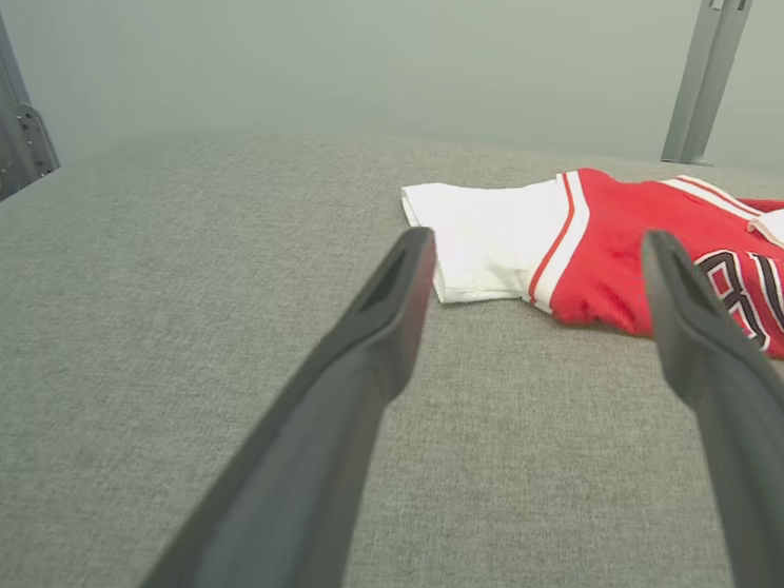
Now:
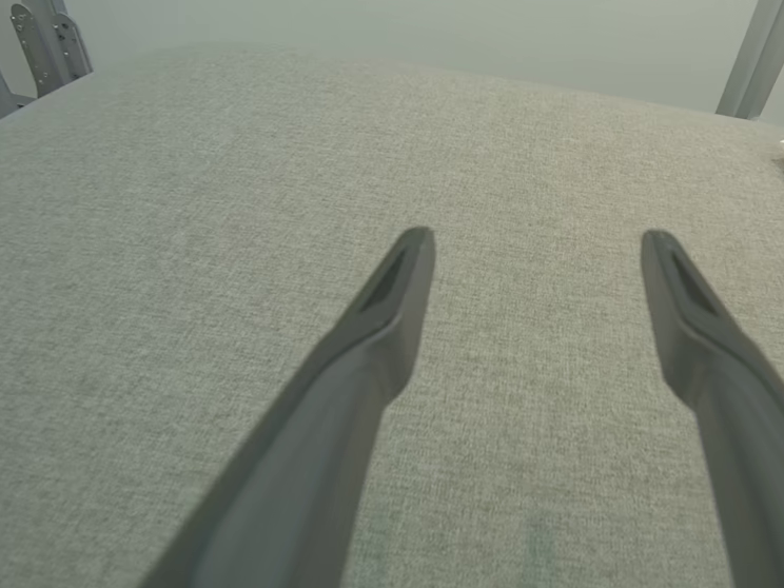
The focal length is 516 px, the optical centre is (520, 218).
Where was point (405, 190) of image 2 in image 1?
[366, 257]
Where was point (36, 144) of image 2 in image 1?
[18, 240]
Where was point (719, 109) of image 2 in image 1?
[663, 156]
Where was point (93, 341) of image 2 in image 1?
[87, 419]
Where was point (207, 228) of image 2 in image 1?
[185, 306]
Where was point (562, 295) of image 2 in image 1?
[510, 341]
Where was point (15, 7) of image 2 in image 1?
out of view
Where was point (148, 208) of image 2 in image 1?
[129, 292]
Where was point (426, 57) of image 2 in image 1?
[385, 124]
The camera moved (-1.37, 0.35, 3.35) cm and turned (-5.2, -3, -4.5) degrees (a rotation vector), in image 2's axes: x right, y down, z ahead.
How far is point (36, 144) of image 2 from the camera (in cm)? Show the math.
In image 1: (18, 240)
Lens distortion: too large to triangulate
Depth by eye ~ 27.8 cm
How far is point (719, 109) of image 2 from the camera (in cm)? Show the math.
In image 1: (663, 156)
Lens distortion: small
With the camera's turn undone = (663, 156) rotated by (5.2, 3, 4.5) degrees = (701, 119)
Shift in x = 701 - 719 = -18 px
Pixels from centre = 701 - 520 = 181 px
Depth = (focal length * move right - pixels from centre * move ahead) / shift = (516 * (-1.37) - 181 * 3.35) / (-18) = (-706.92 - 606.35) / (-18) = -1313.27 / (-18) = 73.0 cm
